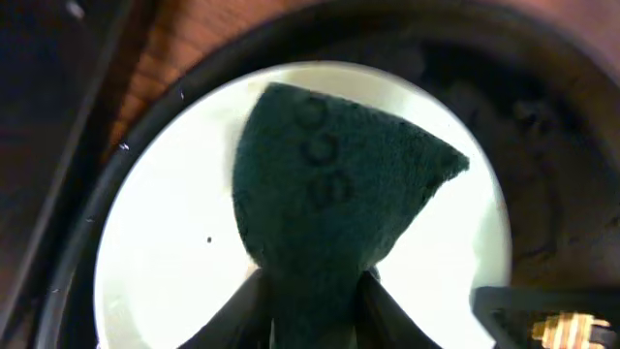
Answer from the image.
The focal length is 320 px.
<question>how far the surface at (35,124) from the plate at (145,262)</question>
<answer>7.4 centimeters.</answer>
<question>Distance between the surface at (170,332) and the surface at (351,300) please</question>
<answer>10.1 centimeters.</answer>
<question>Is the separation between the plate at (145,262) and the camera under 8 centimeters? Return a boolean.</question>
<answer>False</answer>
<question>The surface at (553,250) further away than the surface at (351,300)? Return a boolean.</question>
<answer>True</answer>
